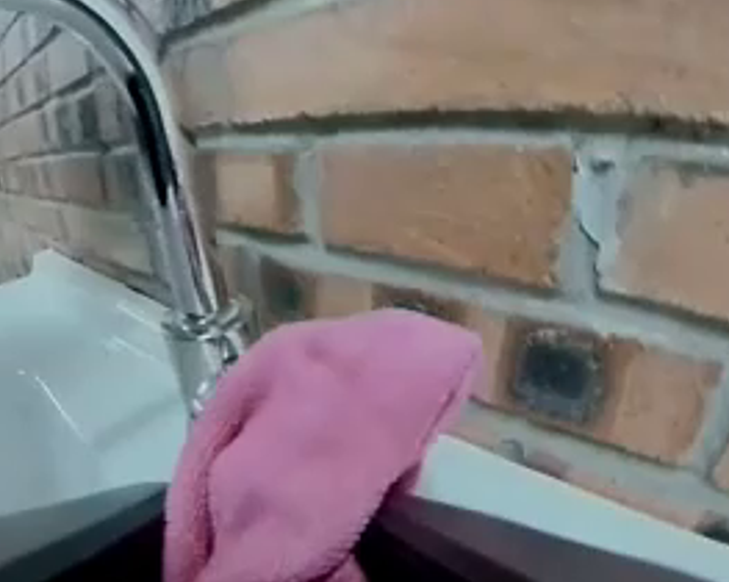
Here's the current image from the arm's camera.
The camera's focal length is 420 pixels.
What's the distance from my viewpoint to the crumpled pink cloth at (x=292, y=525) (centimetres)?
Roughly 8.1 centimetres from the viewpoint.
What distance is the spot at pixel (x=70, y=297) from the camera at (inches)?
16.6 inches, roughly.
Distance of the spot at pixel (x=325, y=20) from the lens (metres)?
The camera is 0.163 metres from the spot at pixel (x=325, y=20).
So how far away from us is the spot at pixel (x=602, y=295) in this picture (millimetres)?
Estimated at 146 millimetres.
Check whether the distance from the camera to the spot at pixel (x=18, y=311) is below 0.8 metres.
yes
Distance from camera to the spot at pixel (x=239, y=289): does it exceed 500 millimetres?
no
